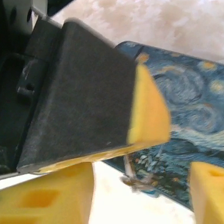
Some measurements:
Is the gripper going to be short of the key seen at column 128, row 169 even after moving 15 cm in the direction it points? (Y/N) N.
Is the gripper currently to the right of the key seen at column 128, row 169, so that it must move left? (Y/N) Y.
